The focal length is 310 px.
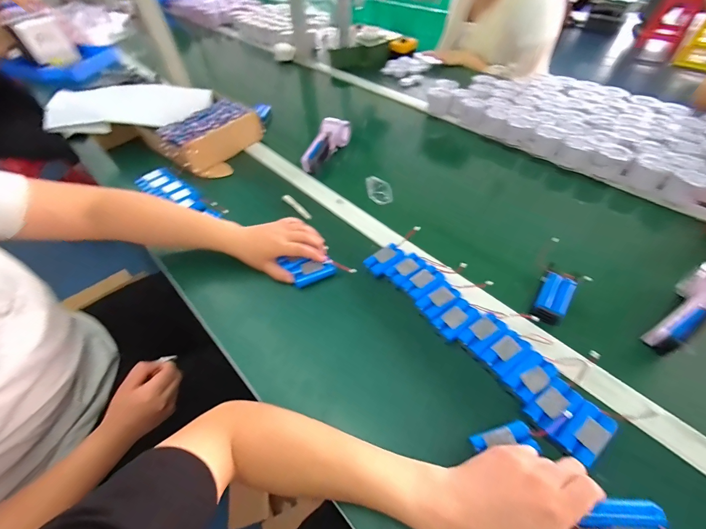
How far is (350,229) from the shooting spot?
0.694 meters

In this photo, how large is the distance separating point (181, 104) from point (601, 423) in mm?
1144

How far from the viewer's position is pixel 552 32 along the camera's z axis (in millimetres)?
917

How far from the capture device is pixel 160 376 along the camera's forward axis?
1.492 ft

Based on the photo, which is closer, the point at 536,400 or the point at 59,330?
the point at 536,400

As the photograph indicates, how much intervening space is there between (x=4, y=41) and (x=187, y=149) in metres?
1.189

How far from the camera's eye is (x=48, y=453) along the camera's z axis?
0.464 meters

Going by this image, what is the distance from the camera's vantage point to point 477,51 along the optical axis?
42.17 inches

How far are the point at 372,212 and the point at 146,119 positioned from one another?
955mm

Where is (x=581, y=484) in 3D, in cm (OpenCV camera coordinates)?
(19.5, 18.8, 26.7)

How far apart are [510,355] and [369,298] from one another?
212 mm

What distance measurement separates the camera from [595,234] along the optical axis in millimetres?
721

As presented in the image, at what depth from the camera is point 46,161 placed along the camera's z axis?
59.17 inches

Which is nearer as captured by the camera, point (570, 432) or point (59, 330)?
point (570, 432)

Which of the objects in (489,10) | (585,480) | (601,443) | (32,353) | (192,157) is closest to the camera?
(585,480)

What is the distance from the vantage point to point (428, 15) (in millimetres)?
1279

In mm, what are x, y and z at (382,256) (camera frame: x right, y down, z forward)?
(48, -13, 511)

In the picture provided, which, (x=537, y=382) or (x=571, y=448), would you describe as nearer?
(x=571, y=448)

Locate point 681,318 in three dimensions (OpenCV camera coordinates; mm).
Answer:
(418, 69, 398)

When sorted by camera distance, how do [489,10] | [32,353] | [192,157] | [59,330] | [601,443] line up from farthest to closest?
[489,10]
[192,157]
[59,330]
[32,353]
[601,443]

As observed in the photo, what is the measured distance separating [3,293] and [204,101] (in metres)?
0.744

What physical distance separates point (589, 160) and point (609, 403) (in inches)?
19.77

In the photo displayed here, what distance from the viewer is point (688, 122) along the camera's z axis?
0.686 metres
